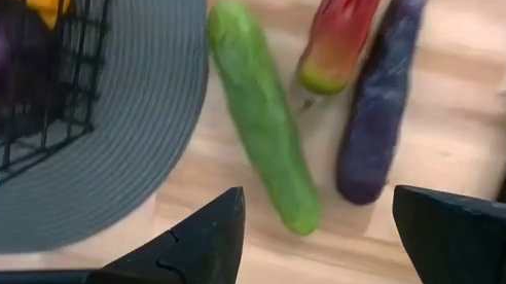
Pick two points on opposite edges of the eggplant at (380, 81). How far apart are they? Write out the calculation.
Real size: about 3.3 cm
Opposite edges: (359, 76), (408, 89)
Size in pixels = sqrt((408 - 359)^2 + (89 - 76)^2) = 51 px
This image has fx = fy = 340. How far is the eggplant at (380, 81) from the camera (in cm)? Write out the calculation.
Distance = focal length * real size / size in pixels = 340 * 3.3 / 51 = 22.0 cm
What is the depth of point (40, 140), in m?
0.259
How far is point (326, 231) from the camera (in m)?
0.270
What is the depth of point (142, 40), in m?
0.243
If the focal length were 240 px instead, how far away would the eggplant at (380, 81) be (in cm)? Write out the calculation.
Distance = focal length * real size / size in pixels = 240 * 3.3 / 51 = 15.5 cm
